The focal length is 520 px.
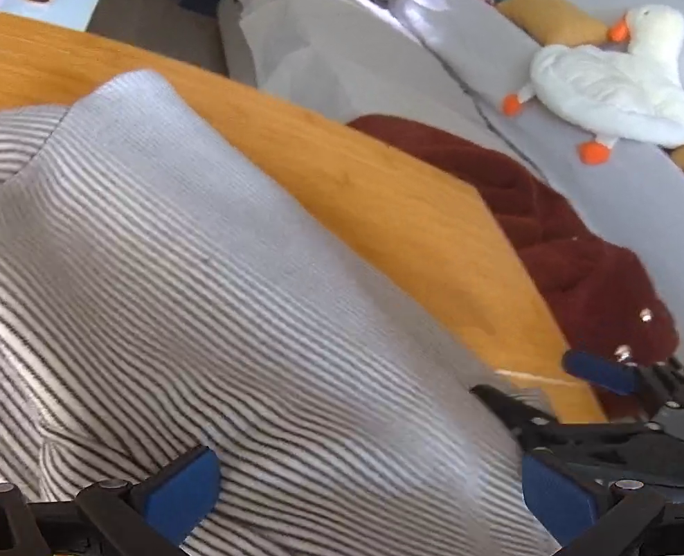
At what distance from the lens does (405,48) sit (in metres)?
1.39

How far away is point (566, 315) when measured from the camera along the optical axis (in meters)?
0.46

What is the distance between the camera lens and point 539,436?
0.21m

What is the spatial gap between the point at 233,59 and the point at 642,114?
123.7 cm

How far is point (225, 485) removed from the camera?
13.5 cm

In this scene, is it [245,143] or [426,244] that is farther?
[426,244]

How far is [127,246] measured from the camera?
175 millimetres

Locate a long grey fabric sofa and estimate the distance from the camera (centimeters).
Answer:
(608, 178), 109.8 centimeters

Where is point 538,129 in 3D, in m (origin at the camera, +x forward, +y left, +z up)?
(1.265, -0.510, 0.401)

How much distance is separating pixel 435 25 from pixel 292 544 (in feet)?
6.28

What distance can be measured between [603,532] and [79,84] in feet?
1.15

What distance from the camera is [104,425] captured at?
12.4cm

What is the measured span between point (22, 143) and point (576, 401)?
1.289 ft

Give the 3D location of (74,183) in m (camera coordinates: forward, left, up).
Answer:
(0.177, 0.102, 0.038)

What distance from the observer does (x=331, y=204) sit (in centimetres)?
35.4

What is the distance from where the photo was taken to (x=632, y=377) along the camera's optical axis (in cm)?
28.5

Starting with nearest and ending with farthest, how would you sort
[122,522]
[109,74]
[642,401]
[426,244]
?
[122,522] < [642,401] < [109,74] < [426,244]

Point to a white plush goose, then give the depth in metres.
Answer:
[624, 82], 1.102 metres

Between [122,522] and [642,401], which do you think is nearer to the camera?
[122,522]
